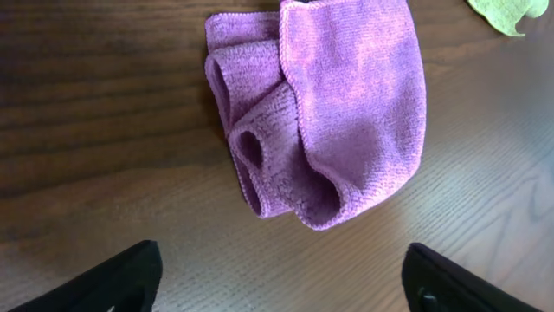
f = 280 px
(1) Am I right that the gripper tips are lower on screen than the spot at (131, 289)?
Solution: No.
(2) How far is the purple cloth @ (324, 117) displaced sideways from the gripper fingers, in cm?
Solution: Right: 2.8 centimetres.
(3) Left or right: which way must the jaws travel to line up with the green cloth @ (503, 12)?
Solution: Right.
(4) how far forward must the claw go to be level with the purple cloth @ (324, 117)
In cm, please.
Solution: 9.6 centimetres.
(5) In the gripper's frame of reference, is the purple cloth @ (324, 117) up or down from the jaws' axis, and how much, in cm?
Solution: Up: 1.7 centimetres.
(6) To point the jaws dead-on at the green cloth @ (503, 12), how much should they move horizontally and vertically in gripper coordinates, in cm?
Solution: Right: 28.1 centimetres, up: 8.0 centimetres.
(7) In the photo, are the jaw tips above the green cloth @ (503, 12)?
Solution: No.
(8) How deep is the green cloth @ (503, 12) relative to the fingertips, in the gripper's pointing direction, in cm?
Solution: 32.3 centimetres.
